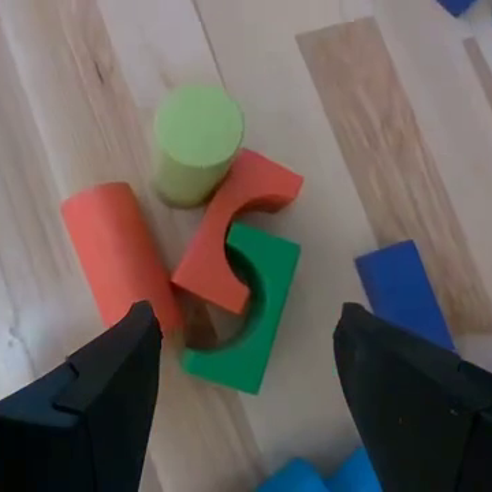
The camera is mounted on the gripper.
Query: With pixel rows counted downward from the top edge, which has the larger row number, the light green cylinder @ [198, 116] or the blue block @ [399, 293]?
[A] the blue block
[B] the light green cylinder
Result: A
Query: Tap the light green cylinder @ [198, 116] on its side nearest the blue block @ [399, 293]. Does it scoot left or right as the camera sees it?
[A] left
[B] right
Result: A
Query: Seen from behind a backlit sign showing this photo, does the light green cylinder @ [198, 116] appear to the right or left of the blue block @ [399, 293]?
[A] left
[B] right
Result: B
